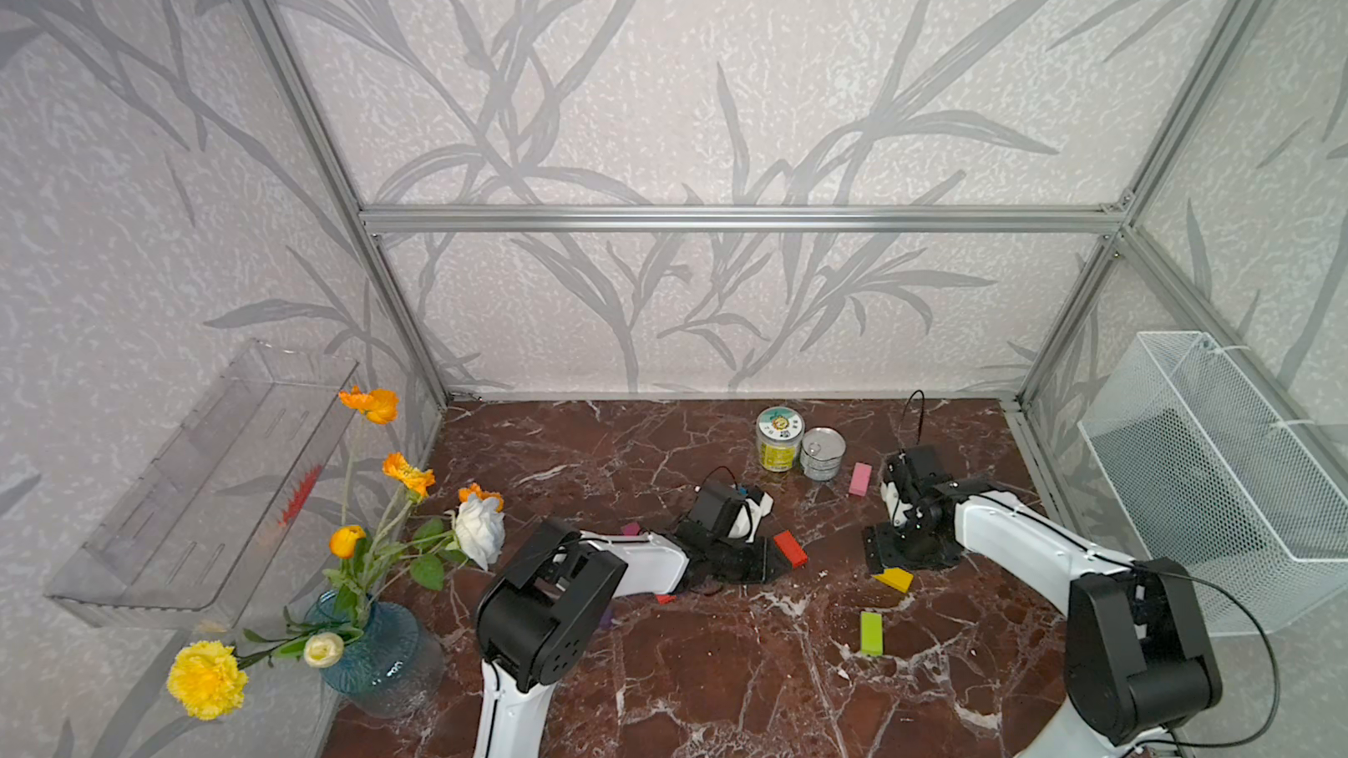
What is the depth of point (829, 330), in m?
1.160
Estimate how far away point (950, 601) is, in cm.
95.7
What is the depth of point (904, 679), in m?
0.879
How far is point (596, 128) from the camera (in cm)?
87.9
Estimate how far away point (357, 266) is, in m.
0.993
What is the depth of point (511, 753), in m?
0.598
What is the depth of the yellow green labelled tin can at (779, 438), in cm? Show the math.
Physical span: about 12.6 cm
Endpoints: (779, 403), (779, 473)
Span in pixels = 473 - 403 = 70 px
Focal length: about 610 px
Depth = focal length * physical span / span in pixels = 610 * 12.6 / 70 = 109.8 cm
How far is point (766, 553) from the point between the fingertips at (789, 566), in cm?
10.9
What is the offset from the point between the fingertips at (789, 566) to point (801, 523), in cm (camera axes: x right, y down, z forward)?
3.2, -5.5, 9.1
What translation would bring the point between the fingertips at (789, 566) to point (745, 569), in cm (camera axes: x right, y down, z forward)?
-7.4, -1.2, -8.7
